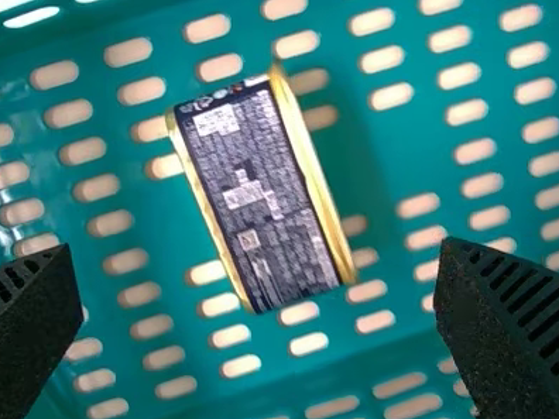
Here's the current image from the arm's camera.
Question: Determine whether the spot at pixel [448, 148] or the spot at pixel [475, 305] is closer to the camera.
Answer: the spot at pixel [475, 305]

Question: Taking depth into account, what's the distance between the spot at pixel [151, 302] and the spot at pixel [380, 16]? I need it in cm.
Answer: 17.4 cm

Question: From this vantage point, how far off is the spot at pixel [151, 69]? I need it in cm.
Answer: 25.4 cm

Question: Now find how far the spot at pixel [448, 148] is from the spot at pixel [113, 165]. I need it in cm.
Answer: 16.1 cm

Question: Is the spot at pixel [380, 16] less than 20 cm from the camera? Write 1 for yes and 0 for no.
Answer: 0

